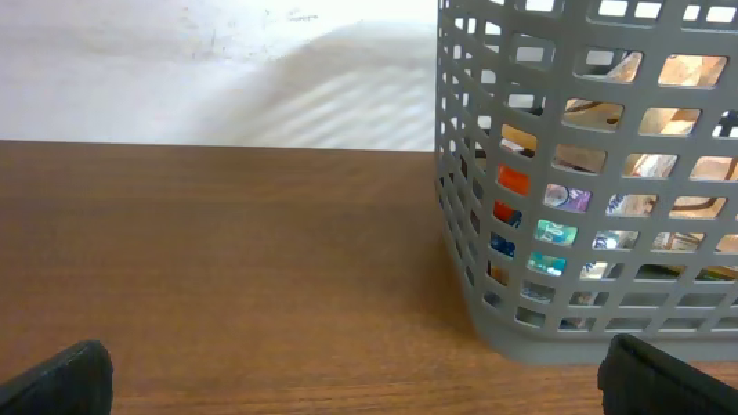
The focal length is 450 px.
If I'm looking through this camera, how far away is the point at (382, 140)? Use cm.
62.8
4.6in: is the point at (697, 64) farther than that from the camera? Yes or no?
Yes
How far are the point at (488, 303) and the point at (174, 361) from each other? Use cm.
21.5
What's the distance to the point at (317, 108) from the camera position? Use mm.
600
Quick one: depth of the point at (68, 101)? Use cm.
57.9
